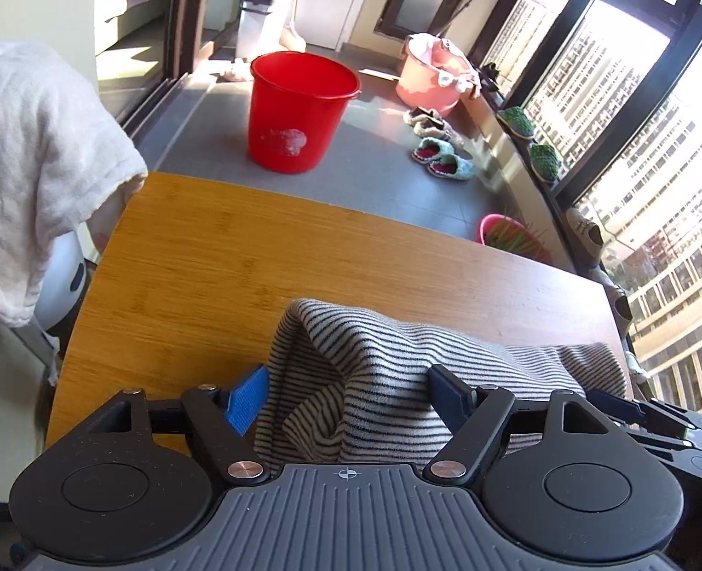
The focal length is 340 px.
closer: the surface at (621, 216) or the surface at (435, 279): surface at (435, 279)
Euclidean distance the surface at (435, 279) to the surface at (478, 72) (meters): 2.059
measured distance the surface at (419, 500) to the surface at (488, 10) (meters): 2.528
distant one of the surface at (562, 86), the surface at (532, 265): surface at (562, 86)
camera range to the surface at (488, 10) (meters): 1.565
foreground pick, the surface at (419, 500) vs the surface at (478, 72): surface at (419, 500)
